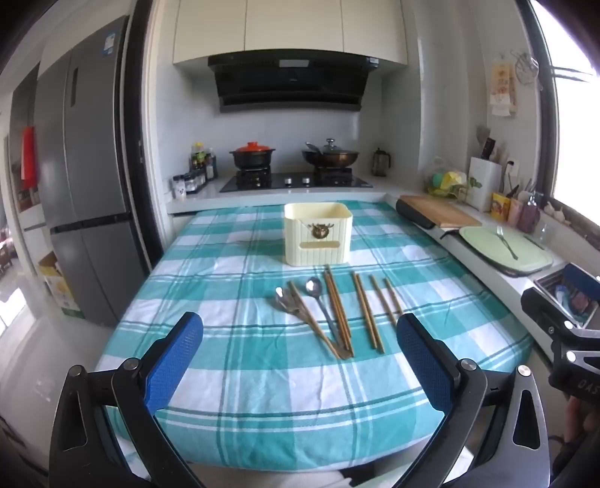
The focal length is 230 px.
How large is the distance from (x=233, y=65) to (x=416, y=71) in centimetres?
94.9

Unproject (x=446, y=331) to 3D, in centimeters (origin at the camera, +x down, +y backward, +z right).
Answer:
(15.6, -35.3, 27.9)

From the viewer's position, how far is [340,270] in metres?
0.55

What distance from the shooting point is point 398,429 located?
0.21 metres

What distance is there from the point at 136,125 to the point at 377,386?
111.3cm

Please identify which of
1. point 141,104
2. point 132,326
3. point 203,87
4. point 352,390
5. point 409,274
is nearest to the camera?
point 352,390

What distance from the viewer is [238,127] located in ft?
4.28

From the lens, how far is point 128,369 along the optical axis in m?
0.06

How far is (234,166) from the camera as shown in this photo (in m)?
1.42

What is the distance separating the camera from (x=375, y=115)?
133.7 centimetres

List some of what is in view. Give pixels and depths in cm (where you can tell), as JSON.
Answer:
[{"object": "fridge", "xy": [82, 180]}, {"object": "cream utensil holder", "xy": [318, 233], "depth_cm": 52.8}, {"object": "teal checked tablecloth", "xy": [233, 285], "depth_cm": 50.0}]

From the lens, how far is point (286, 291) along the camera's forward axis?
18.68 inches

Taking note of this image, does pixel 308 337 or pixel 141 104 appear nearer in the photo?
pixel 308 337

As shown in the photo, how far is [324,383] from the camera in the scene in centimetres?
28.7

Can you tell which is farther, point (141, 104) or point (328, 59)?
point (328, 59)

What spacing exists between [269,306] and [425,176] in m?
1.06

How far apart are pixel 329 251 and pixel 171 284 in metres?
0.39

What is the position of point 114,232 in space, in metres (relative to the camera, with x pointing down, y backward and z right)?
(-0.081, -0.880, -0.908)
